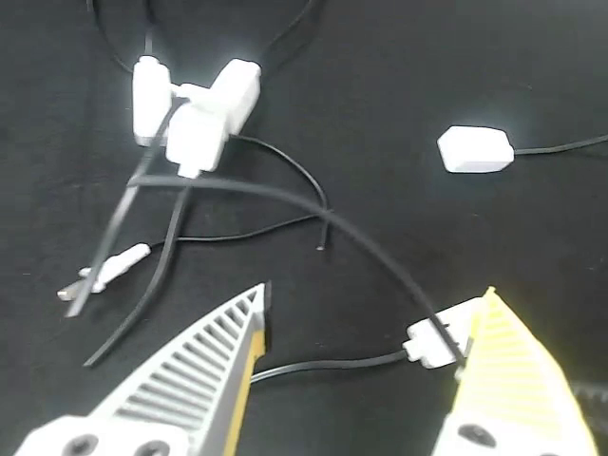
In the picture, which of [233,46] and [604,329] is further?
[233,46]

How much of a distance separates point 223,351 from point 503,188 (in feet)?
0.962

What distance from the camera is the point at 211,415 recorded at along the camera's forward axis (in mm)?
78

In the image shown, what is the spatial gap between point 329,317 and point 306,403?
5.2 cm

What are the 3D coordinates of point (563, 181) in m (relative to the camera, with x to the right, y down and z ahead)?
(0.209, -0.032, 0.335)

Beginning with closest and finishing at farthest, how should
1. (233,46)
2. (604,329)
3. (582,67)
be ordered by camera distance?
(604,329)
(233,46)
(582,67)

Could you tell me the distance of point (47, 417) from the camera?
23.4 centimetres

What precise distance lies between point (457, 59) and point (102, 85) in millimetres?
286

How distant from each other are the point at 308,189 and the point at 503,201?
147mm

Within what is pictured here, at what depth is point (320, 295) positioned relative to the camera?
0.910ft

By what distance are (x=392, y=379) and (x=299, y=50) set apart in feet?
0.838

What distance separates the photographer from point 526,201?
32.4 cm

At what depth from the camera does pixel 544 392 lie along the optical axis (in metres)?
0.079

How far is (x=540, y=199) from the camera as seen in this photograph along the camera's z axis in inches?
12.84

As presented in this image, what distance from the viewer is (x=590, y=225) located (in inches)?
12.74

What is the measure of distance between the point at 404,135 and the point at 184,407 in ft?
0.954

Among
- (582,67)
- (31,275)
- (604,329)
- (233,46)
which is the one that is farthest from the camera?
(582,67)

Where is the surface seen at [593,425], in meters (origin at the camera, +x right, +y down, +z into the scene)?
(0.187, 0.126, 0.268)

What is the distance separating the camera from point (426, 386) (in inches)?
10.44

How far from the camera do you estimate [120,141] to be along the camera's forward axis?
0.982 ft

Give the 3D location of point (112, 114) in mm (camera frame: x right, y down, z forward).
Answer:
(-128, -77, 306)

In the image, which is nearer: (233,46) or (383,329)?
(383,329)
